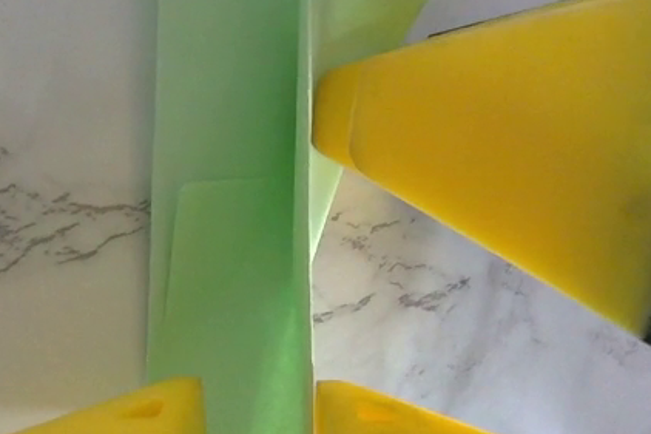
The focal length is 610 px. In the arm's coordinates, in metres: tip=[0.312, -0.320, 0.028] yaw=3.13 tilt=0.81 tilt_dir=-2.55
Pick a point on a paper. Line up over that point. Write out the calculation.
Paper: at (233, 87)
Spot straight below the gripper: (206, 385)
Gap right in the image ≈ 0.006 m
Gap up in the image ≈ 0.052 m
Image right, in the arm's axes = (cos(yaw), sin(yaw)) = (cos(3.13), sin(3.13)) = (-1.000, 0.012)
Image up, in the arm's axes = (-sin(yaw), cos(yaw)) = (-0.012, -1.000)
Move = gap right × image right + gap up × image up = 0.006 × (-1.000, 0.012) + 0.052 × (-0.012, -1.000) = (-0.007, -0.052) m
Goal = tip + move = (0.312, -0.320) + (-0.007, -0.052) = (0.305, -0.372) m
Length of the move = √((-0.007)² + (-0.052)²) = 0.052 m
Lined up already (within 0.02 m)? 0.052 ≥ 0.02, so no
